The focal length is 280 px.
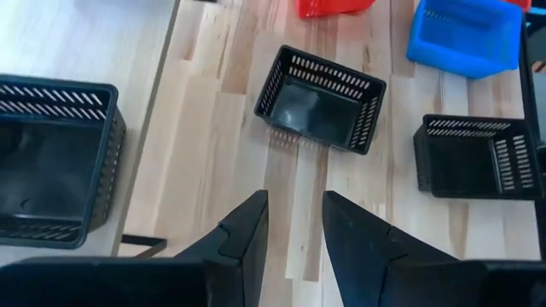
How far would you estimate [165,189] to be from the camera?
377mm

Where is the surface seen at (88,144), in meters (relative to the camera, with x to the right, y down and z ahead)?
(-0.160, -0.010, 0.235)

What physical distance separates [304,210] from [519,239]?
321 millimetres

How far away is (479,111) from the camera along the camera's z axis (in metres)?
0.445

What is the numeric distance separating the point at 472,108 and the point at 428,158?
15.6cm

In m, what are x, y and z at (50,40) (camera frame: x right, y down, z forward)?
(-0.211, -0.109, 0.257)

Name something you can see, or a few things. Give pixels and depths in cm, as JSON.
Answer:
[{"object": "mid-table black basket", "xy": [320, 97], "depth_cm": 42.7}]

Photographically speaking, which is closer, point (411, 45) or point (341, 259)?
point (341, 259)

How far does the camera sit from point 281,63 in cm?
39.7

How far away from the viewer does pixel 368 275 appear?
6.8 centimetres

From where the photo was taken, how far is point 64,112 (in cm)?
22.9

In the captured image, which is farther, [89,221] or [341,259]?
[89,221]

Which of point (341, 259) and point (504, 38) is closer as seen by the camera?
point (341, 259)

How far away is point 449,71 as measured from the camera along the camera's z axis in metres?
0.454

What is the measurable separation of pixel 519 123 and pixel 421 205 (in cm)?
18.0

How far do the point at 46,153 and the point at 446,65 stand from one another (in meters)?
0.532

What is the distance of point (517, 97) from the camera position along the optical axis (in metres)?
0.456

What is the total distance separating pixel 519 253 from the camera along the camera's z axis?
0.396 metres
